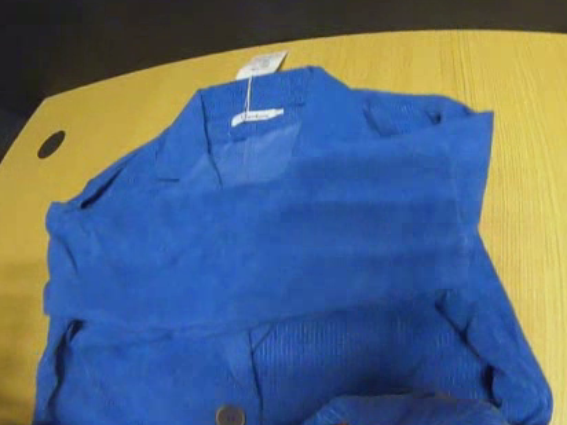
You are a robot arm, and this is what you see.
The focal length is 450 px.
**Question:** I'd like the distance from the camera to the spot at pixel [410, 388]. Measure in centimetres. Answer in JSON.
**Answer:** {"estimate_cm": 23.6}

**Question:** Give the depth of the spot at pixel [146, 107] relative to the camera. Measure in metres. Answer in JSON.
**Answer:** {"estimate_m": 0.550}

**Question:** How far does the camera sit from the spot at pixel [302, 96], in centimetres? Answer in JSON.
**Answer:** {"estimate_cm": 43.6}

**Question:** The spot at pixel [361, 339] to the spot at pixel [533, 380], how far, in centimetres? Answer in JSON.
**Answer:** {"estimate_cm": 11.3}

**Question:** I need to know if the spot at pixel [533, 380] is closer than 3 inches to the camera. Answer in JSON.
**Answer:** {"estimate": false}

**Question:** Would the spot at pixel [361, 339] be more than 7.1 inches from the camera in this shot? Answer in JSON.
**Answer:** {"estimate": true}

